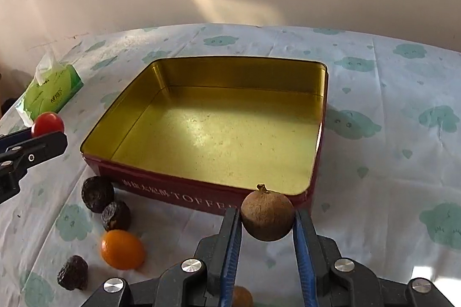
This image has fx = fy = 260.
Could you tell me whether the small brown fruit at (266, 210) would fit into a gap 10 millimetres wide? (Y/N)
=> N
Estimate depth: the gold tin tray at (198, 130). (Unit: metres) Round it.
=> approx. 0.29 metres
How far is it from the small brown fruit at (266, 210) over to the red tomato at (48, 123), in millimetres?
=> approx. 177 millimetres
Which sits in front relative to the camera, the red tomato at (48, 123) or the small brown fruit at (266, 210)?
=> the small brown fruit
